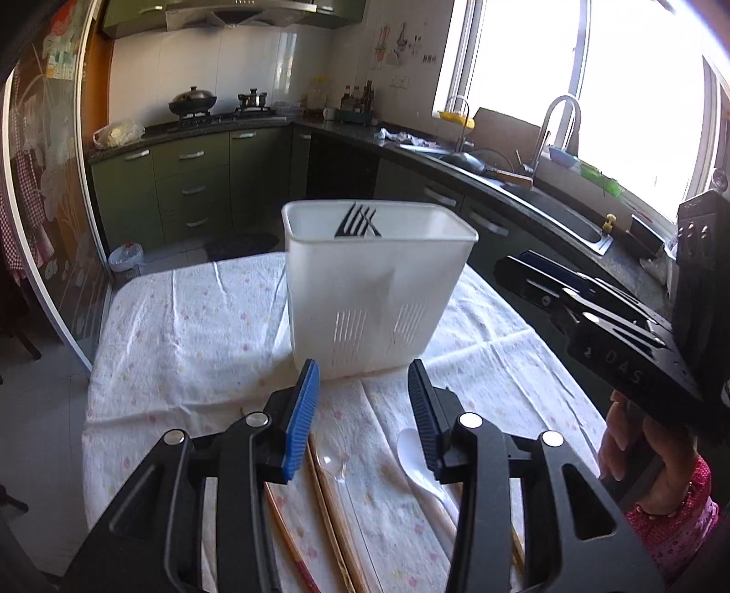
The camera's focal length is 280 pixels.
The difference in camera distance, pixel x=268, y=310 minus pixel x=432, y=501, is 0.144 m.
The difference in camera distance, pixel x=210, y=268 minus pixel x=357, y=437, is 0.149 m.
The difference in camera distance, pixel x=228, y=373 minus pixel x=285, y=444, is 0.182 m.
The difference in camera distance, the white floral cloth seen at x=183, y=329 minus the white plastic utensil holder seen at x=372, y=292, is 0.080 m.
Seen from the camera, pixel x=444, y=101 lies at a depth of 1.276 m.
The estimated distance from the white floral cloth seen at x=183, y=329 to pixel x=228, y=373 is 0.092 m.
